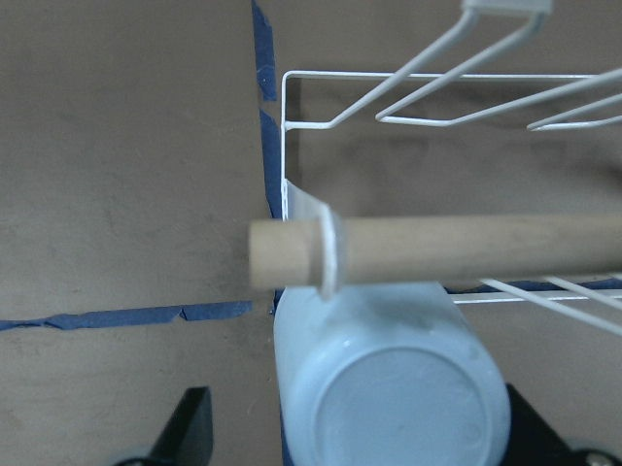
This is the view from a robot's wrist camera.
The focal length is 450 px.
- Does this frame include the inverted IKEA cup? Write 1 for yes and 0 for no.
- 1
